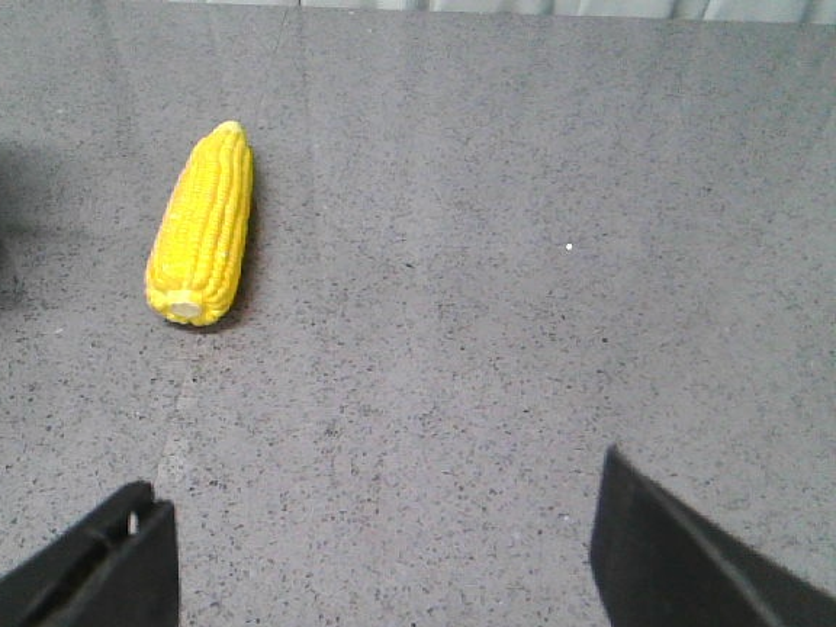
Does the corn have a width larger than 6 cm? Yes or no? no
